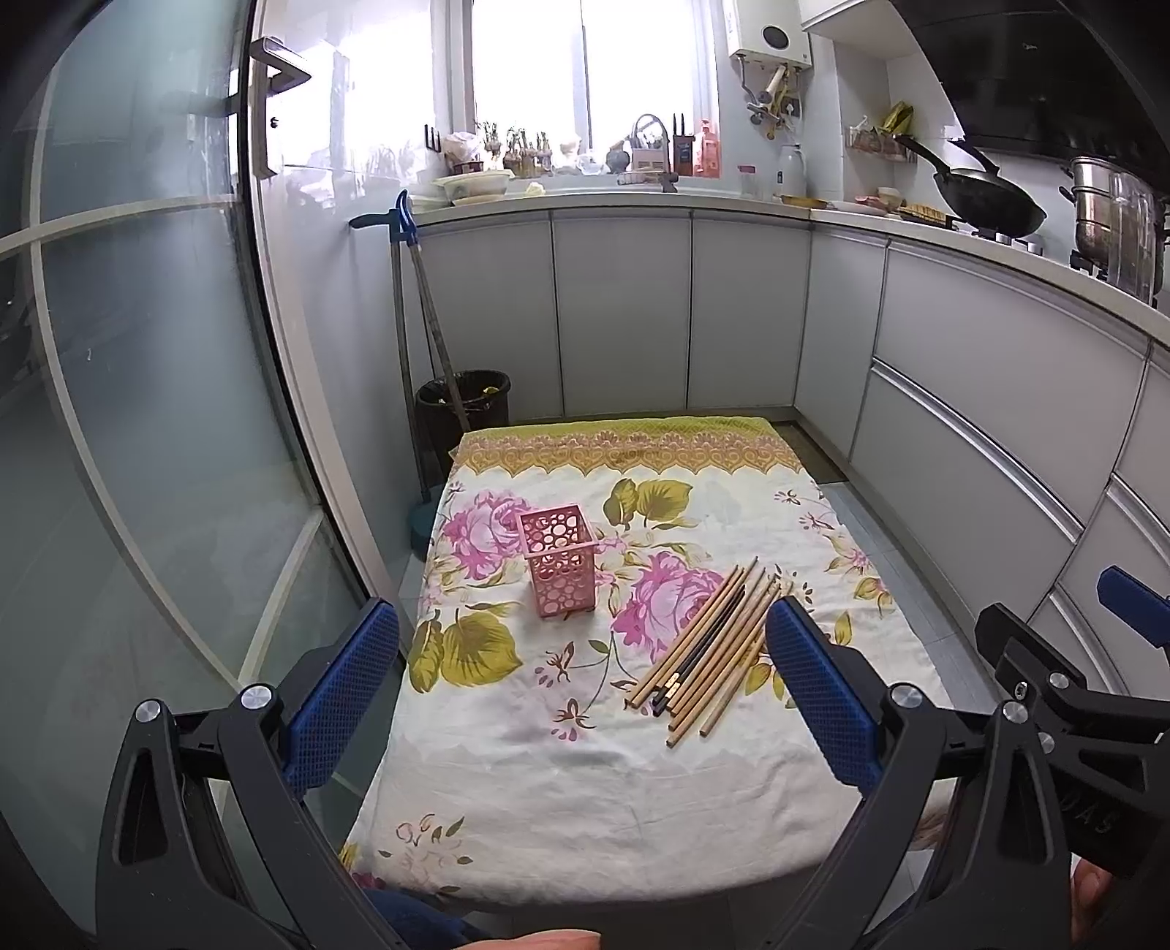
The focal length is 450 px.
Query: In the actual world, the small table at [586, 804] is how far from the black bin at [488, 408] in inches? Answer in a sentence.
Result: The segment joining the small table and the black bin has a length of 37.1 inches.
Query: Work out whether the pink perforated square holder or the small table is the more distant one. Answer in a sentence.
Result: Seen from the camera, of the pink perforated square holder and the small table the further one is the pink perforated square holder.
Query: how wide the pink perforated square holder is in inches? Answer in a sentence.
Result: A gripper closing on the pink perforated square holder needs an opening of about 2.7 inches.
Query: Let me know the depth of the black bin. Use inches. Answer in a sentence.
Result: The distance from the camera to the black bin is 43.3 inches.
Query: Need the pink perforated square holder's length. Use inches. Answer in a sentence.
Result: A ruler laid along the pink perforated square holder would read about 4.9 inches.
